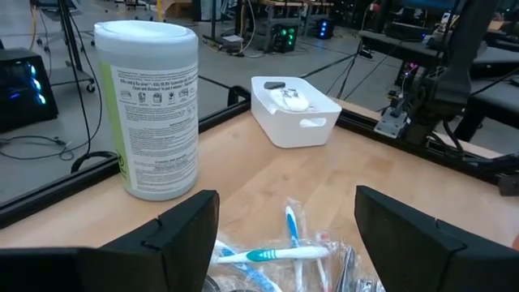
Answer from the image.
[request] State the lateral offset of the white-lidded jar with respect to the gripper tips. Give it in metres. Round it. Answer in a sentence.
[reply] Laterally, the white-lidded jar lies away from the gripper tips by 0.13 meters left.
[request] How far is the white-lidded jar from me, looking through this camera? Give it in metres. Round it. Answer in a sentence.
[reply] The range from the camera to the white-lidded jar is 0.29 meters.
